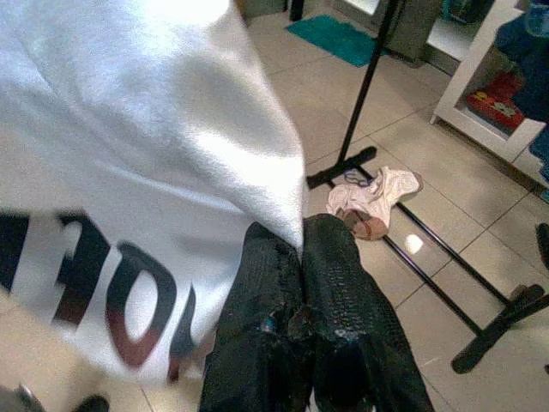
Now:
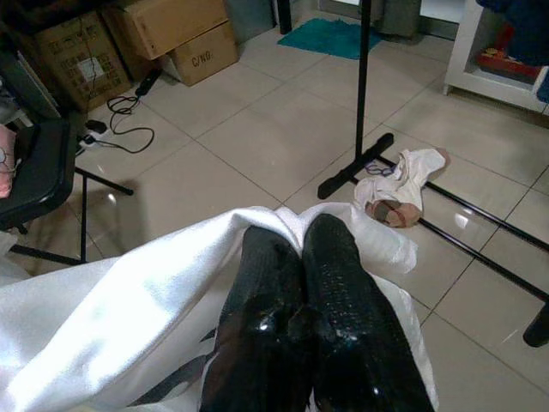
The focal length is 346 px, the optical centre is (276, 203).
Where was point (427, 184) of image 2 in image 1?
[398, 204]
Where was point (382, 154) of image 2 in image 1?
[362, 166]
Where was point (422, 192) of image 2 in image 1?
[392, 210]
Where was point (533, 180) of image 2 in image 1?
[490, 223]
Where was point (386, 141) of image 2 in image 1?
[368, 153]
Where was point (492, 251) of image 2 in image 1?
[442, 280]
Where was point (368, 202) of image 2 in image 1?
[340, 209]
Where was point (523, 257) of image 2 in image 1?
[466, 291]
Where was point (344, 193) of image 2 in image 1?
[318, 194]
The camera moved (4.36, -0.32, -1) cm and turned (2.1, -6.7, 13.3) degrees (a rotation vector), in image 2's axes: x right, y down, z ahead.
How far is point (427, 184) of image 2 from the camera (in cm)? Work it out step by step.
Match in image 1: (398, 204)
Lens distortion: small
With the camera's turn undone = (398, 204) rotated by (-2.1, 6.7, -13.3) degrees = (443, 183)
Shift in x = 443 - 427 = 16 px
Pixels from centre = 443 - 276 = 167 px
Depth = (focal length × move right - pixels from centre × move ahead) / shift = (346 × 4.36 - 167 × (-1)) / 16 = (1508.56 - (-167)) / 16 = 1675.56 / 16 = 104.7 cm
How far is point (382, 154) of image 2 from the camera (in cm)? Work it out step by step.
Match in image 1: (362, 166)
Lens distortion: small
With the camera's turn undone = (362, 166) rotated by (-2.1, 6.7, -13.3) degrees = (396, 153)
Shift in x = 396 - 382 = 14 px
Pixels from centre = 396 - 276 = 120 px
Depth = (focal length × move right - pixels from centre × move ahead) / shift = (346 × 4.36 - 120 × (-1)) / 14 = (1508.56 - (-120)) / 14 = 1628.56 / 14 = 116.3 cm
